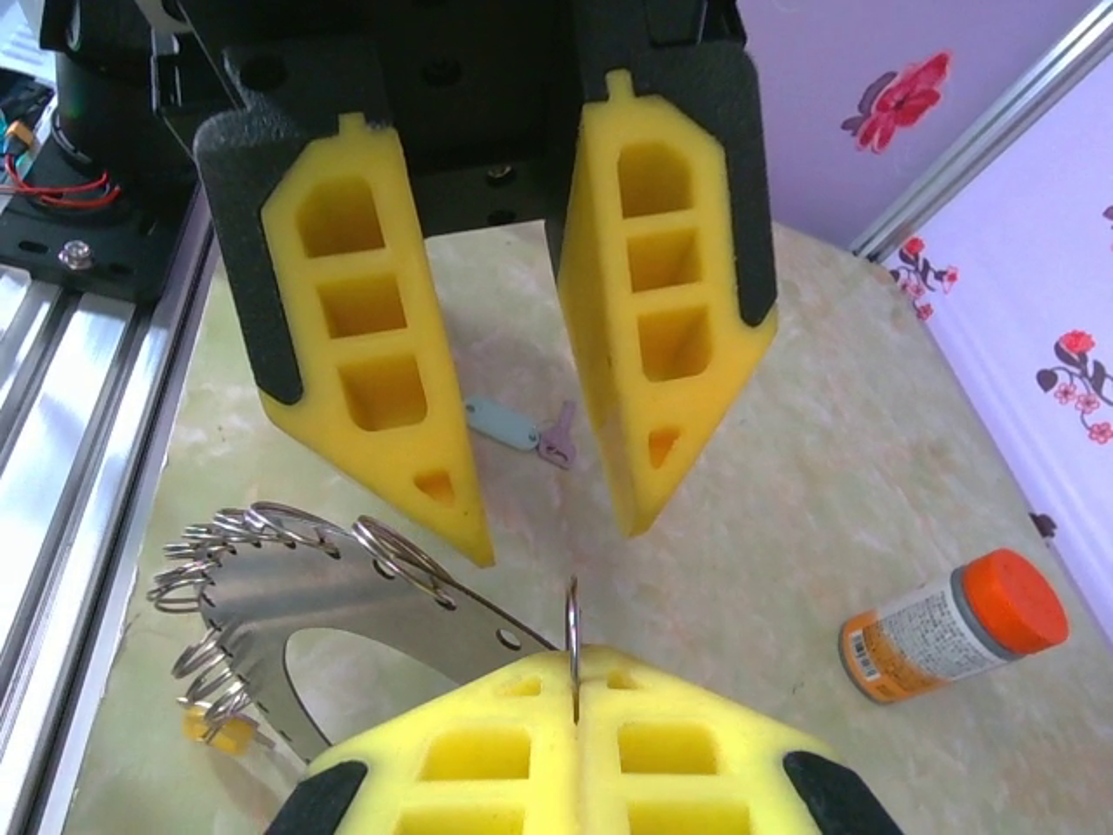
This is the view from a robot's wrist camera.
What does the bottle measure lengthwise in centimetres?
11.6

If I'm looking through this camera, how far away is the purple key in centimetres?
39.6

